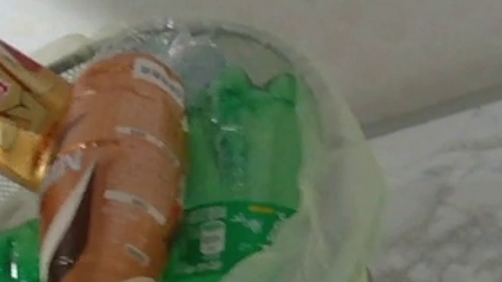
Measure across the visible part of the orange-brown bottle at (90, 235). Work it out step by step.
Actual span ≈ 4.7 cm
Edges: (41, 225), (167, 252)
Span in pixels = √((167 − 41)² + (252 − 225)²) = 129 px
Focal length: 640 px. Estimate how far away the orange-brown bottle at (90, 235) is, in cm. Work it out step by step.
Distance from the camera = focal length × actual span / span in pixels = 640 × 4.7 / 129 = 23.3 cm
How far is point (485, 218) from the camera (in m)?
0.531
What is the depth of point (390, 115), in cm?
67.3
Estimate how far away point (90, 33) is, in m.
0.589
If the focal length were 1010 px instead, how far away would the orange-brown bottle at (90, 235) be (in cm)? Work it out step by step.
Distance from the camera = focal length × actual span / span in pixels = 1010 × 4.7 / 129 = 36.8 cm
